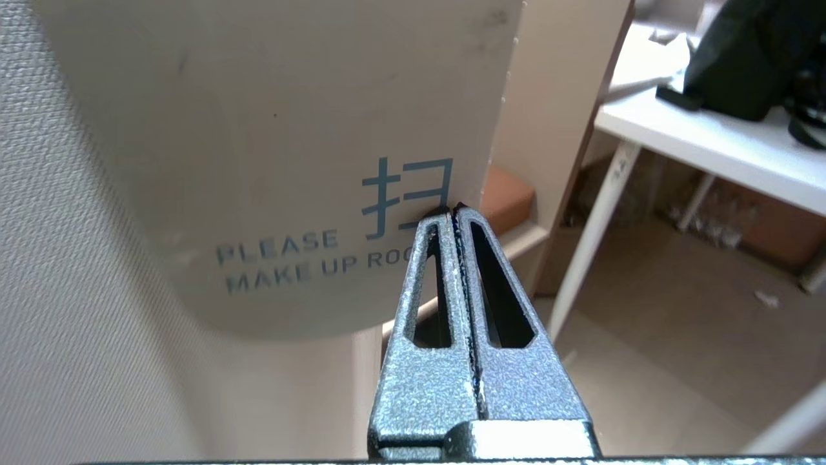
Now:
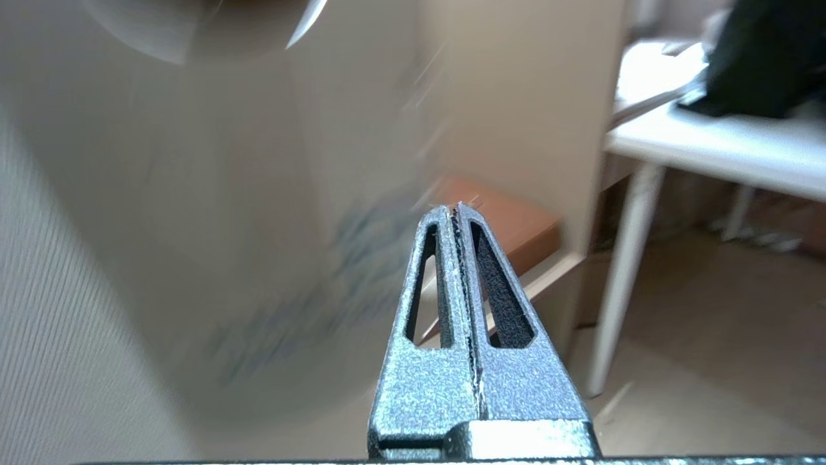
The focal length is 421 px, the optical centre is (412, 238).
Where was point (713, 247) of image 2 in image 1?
[668, 234]
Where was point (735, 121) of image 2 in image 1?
[710, 117]
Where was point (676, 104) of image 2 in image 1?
[656, 92]
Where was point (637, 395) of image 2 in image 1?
[580, 364]
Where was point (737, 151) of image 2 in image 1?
[711, 146]
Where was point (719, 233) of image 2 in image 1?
[676, 221]
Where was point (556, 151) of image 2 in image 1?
[540, 124]
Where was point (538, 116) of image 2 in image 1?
[528, 86]
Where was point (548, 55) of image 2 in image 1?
[547, 23]
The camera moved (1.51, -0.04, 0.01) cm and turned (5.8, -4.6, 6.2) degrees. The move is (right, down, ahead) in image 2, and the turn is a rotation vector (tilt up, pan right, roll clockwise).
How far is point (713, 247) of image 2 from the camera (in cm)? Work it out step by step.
In image 1: (668, 234)
Lens distortion: small
Corrected for the turn = (668, 234) rotated by (-5.8, 4.6, -6.2) degrees = (717, 246)
Parallax in x = 717 - 713 = 4 px, too small to triangulate
Depth: about 167.1 cm
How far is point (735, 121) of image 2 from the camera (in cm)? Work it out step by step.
In image 1: (710, 117)
Lens distortion: small
Corrected for the turn = (710, 117) rotated by (-5.8, 4.6, -6.2) degrees = (741, 122)
Parallax in x = 741 - 735 = 6 px, too small to triangulate
Depth: about 72.3 cm
